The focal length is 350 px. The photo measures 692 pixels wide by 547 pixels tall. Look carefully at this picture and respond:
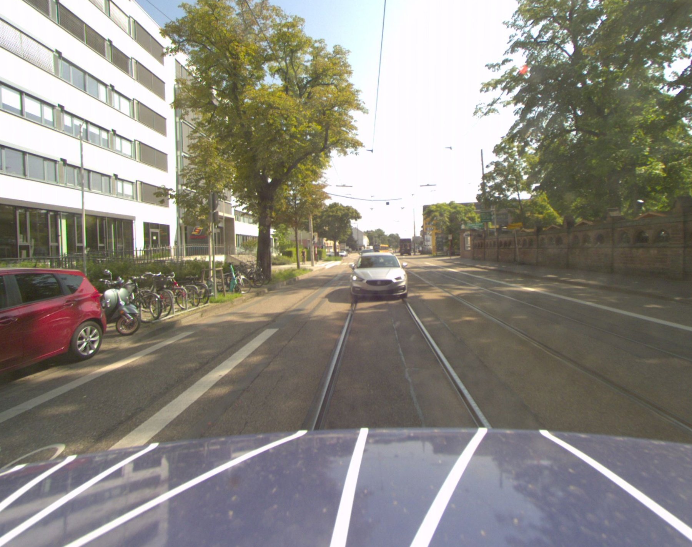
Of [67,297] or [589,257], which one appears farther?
[589,257]

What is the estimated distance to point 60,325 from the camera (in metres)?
5.40

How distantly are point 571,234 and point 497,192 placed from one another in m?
11.4

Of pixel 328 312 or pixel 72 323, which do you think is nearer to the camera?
pixel 72 323

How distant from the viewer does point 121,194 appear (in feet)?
87.3

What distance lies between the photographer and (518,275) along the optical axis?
1871 cm

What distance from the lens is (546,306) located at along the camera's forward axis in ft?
29.5

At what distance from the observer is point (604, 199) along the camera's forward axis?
66.8ft

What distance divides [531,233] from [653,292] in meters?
13.1

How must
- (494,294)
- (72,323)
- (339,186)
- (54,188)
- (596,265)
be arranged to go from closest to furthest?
(72,323), (494,294), (596,265), (54,188), (339,186)

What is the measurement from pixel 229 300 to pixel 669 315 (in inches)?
479

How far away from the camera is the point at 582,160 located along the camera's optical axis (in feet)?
68.8

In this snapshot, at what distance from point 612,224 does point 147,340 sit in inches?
691

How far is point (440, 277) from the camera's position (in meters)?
18.7

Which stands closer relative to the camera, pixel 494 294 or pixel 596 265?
pixel 494 294

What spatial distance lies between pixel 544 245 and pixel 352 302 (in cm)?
1617

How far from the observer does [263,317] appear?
9398 millimetres

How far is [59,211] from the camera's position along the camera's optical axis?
66.2ft

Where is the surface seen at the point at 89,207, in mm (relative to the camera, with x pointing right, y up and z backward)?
(-15847, 4147, -22480)

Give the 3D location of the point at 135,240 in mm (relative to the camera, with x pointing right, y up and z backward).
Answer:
(-15444, 2498, -26636)

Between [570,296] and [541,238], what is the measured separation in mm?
11924

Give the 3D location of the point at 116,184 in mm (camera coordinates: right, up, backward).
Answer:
(-15808, 6200, -24883)

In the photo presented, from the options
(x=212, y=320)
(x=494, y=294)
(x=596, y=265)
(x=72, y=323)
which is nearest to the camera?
(x=72, y=323)
